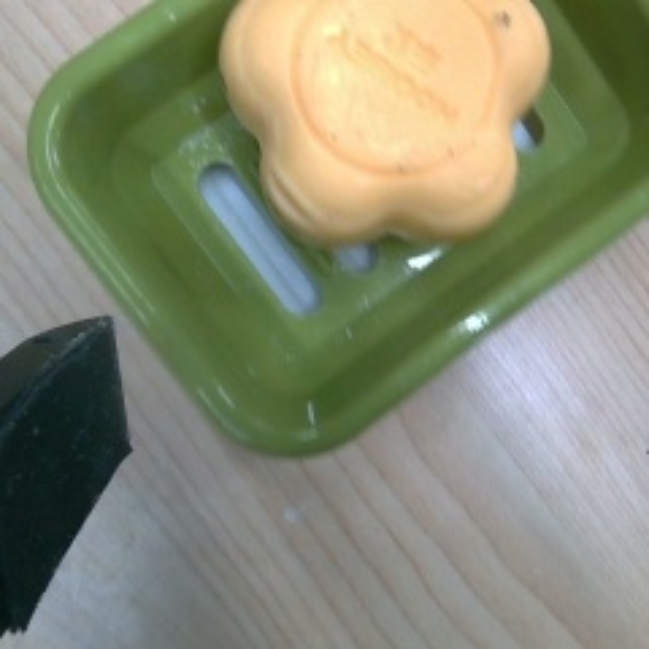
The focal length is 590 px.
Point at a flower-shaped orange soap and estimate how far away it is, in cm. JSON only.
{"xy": [382, 87], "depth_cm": 10.4}
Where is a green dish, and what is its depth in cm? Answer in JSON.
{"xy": [296, 377], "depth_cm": 14.0}
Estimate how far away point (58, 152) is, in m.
0.110
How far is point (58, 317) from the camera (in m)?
0.147
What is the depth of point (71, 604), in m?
0.153
